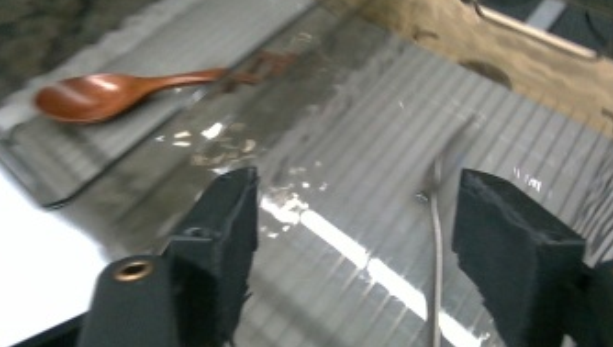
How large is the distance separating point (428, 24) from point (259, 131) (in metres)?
0.156

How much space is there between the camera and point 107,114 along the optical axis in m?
0.263

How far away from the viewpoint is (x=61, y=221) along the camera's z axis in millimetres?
238

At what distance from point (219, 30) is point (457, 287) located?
0.830 ft

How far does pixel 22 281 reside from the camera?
0.725 feet

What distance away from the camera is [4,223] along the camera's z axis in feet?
0.792

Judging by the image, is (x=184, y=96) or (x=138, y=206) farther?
(x=184, y=96)

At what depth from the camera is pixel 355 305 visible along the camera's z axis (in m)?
0.204

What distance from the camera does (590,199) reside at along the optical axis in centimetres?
21.9

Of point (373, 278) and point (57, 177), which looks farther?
point (57, 177)

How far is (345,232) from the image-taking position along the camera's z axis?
0.224m

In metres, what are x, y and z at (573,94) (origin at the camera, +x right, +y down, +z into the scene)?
(0.172, -0.051, 0.251)

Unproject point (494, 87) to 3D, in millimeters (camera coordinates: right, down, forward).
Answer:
(131, -60, 272)

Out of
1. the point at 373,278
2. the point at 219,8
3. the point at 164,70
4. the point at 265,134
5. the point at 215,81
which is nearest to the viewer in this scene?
the point at 215,81

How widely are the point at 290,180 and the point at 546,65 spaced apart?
181 millimetres

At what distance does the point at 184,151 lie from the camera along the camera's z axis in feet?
0.634

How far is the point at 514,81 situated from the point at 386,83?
0.088 m

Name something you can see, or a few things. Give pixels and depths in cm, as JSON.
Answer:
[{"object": "spoon", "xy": [116, 92], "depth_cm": 27.0}, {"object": "fork", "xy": [437, 259], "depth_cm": 21.2}]
